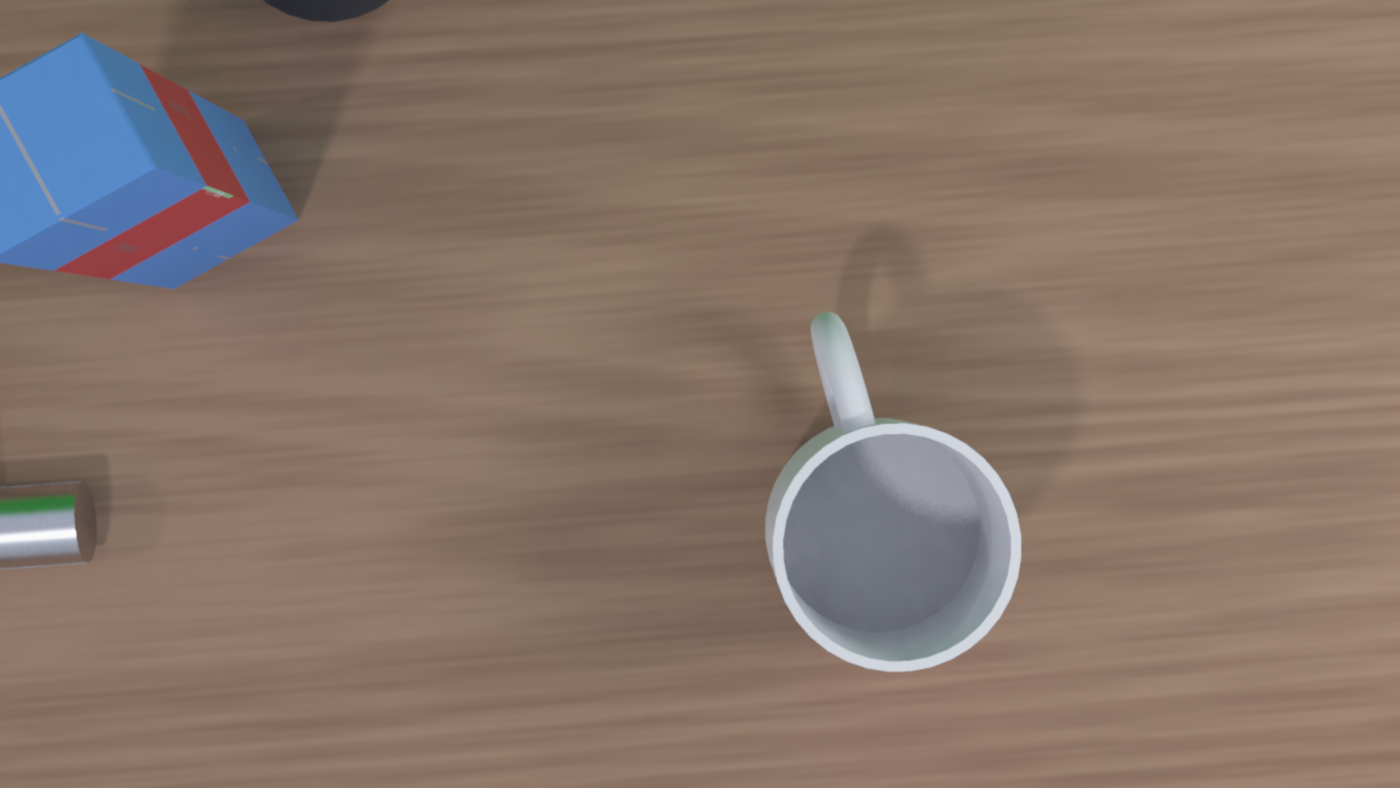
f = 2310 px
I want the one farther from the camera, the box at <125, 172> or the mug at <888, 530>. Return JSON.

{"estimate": "mug"}

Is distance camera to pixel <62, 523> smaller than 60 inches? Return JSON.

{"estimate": true}

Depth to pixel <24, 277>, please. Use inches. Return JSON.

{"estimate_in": 30.2}

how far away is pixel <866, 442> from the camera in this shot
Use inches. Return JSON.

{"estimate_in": 30.1}

